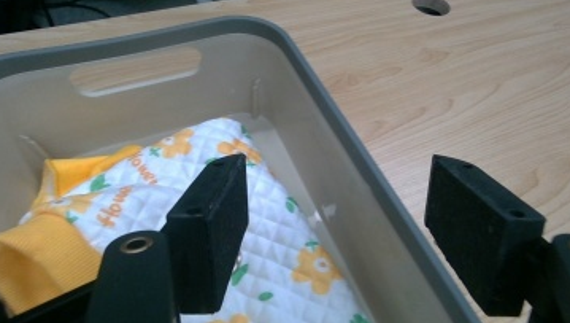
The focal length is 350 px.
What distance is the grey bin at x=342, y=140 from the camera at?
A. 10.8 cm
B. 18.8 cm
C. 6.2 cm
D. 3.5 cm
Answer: B.
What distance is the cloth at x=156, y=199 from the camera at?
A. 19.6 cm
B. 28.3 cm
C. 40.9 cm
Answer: A.
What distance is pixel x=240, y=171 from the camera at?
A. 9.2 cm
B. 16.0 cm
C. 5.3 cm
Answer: A.
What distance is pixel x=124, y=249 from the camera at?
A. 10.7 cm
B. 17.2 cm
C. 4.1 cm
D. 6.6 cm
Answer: D.
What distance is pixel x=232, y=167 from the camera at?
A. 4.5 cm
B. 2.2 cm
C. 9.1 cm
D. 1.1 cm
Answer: C.
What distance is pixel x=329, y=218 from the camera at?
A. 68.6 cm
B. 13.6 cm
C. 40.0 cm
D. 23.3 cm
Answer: D.
